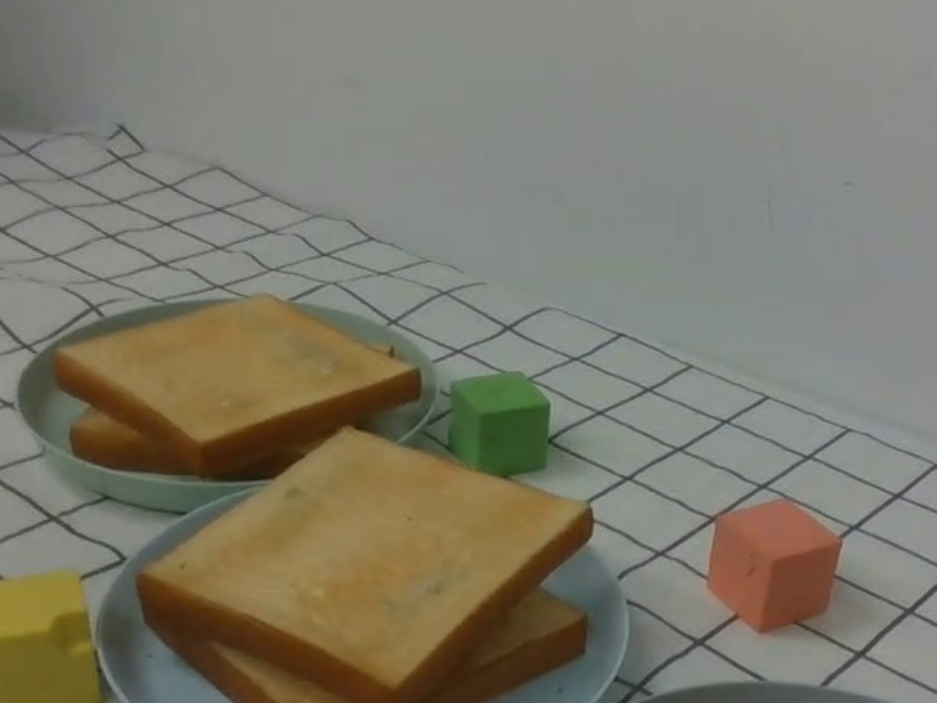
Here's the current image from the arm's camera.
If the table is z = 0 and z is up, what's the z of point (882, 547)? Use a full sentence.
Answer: Point (882, 547) is 0.0cm above the table.
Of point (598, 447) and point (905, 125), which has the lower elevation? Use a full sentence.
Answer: Of point (598, 447) and point (905, 125), point (598, 447) is lower.
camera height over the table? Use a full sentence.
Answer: The lens's height over the table is 32.0cm.
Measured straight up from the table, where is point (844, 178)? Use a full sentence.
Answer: Measured up from the table, point (844, 178) is at 11.3cm.
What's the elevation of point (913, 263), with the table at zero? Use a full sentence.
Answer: Point (913, 263) is 8.4cm above the table.
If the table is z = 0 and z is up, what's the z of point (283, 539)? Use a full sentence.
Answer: Relative to the table, the height of point (283, 539) is 4.1cm.
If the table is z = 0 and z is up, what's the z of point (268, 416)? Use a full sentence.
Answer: Measured up from the table, point (268, 416) is at 3.5cm.
